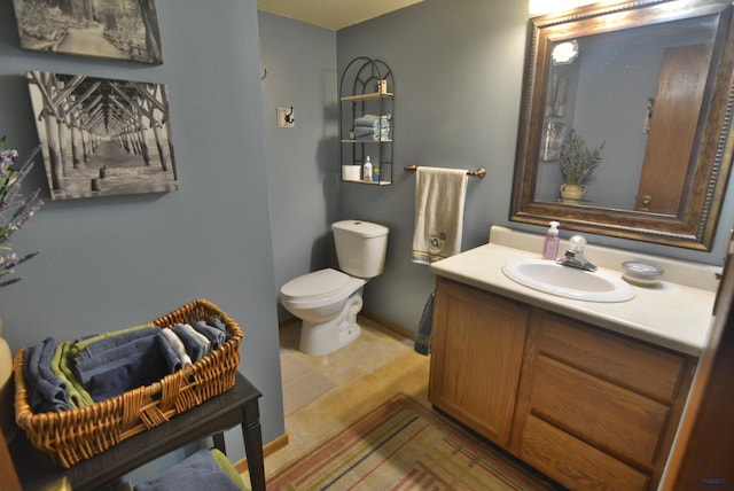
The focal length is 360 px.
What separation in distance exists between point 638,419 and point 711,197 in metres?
0.81

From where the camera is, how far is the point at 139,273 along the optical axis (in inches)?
43.7

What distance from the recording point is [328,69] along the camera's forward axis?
8.25ft

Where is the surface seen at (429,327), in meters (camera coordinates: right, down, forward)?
(0.36, 0.47, 2.06)

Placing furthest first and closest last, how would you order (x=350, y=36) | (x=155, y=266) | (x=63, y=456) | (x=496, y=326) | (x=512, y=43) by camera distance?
(x=350, y=36) → (x=512, y=43) → (x=496, y=326) → (x=155, y=266) → (x=63, y=456)

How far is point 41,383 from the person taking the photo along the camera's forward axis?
747 mm

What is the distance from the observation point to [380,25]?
2.23 meters

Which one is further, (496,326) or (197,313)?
(496,326)

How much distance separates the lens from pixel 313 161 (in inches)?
102

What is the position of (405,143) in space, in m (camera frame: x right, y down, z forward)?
(0.24, -0.64, 2.26)

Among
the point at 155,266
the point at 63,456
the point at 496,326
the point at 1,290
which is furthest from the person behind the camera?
the point at 496,326

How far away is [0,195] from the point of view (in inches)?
28.3

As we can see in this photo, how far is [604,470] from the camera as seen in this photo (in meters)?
1.21

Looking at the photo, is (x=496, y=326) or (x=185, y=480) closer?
(x=185, y=480)

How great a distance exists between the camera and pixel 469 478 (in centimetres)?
148

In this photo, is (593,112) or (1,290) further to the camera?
(593,112)

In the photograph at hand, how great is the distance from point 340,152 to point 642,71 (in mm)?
1809

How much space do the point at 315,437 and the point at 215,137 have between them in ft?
4.54

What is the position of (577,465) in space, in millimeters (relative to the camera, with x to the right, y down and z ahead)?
(751, 783, 1281)

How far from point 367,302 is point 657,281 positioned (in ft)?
6.02

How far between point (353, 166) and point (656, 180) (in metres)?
1.61

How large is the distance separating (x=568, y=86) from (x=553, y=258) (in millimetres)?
746

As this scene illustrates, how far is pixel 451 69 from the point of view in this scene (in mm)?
1948
